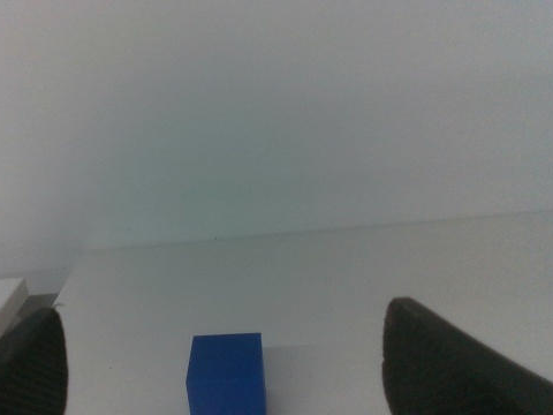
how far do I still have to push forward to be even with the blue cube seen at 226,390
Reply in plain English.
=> Measured along the approach axis, the fingertips are short of the blue cube seen at 226,390 by 17.4cm.
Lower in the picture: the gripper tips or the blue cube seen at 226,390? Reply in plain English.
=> In the picture, the blue cube seen at 226,390 appears lower than the gripper tips.
